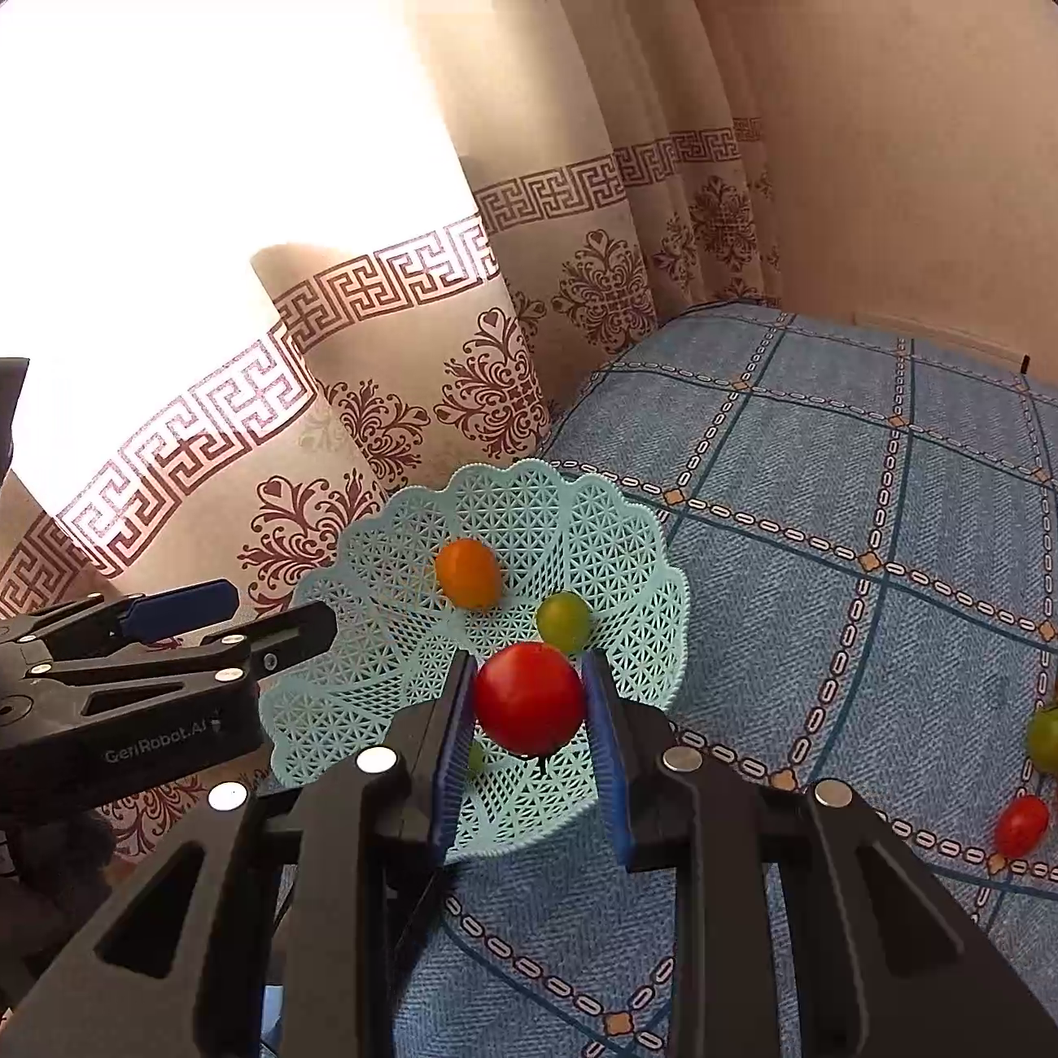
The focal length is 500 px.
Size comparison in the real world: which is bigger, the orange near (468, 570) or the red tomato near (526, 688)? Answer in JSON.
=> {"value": "orange"}
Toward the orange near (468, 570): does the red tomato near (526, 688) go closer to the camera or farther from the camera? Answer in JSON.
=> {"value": "farther"}
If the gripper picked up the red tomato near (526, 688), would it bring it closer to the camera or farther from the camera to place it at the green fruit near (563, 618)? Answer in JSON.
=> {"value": "farther"}
